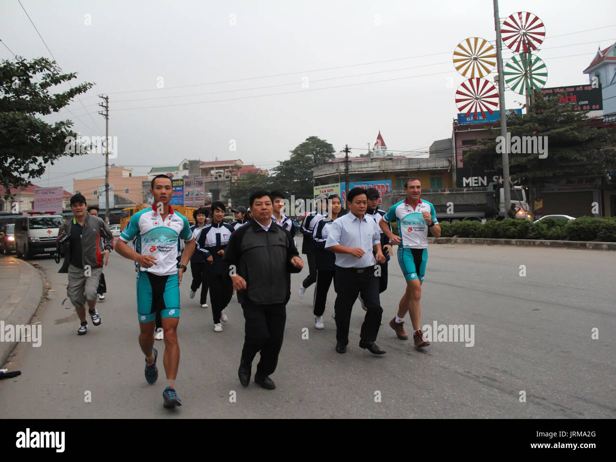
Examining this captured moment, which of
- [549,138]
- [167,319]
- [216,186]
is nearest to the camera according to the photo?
[167,319]

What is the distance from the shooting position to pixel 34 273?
13872 mm

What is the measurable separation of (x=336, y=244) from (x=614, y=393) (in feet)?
8.90

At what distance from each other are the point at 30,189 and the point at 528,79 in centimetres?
7585

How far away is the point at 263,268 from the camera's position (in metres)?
4.28

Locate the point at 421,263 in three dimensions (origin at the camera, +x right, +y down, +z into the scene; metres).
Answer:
(1.29, 0.37, 5.65)

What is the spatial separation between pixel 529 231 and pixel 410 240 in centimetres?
1364

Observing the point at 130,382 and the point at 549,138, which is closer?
the point at 130,382

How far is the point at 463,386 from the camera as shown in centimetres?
421

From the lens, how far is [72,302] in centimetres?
688

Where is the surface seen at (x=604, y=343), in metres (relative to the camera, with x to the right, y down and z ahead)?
(3.18, 1.20, 5.31)

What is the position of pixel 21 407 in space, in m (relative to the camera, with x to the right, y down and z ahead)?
(-2.41, 1.48, 4.15)

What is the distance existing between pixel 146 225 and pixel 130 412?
1.52 m

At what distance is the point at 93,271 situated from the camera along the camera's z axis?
702 centimetres

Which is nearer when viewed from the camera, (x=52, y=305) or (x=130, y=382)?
(x=130, y=382)

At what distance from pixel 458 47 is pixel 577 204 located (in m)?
17.1

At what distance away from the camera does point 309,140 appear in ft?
184

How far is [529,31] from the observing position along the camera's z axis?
26.4 meters

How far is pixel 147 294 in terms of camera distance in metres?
4.16

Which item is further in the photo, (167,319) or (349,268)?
(349,268)

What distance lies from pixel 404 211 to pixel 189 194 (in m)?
56.5

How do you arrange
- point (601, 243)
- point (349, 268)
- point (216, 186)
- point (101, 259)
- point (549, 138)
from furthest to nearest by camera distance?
point (216, 186) → point (549, 138) → point (601, 243) → point (101, 259) → point (349, 268)

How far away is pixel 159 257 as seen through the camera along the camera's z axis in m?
4.18
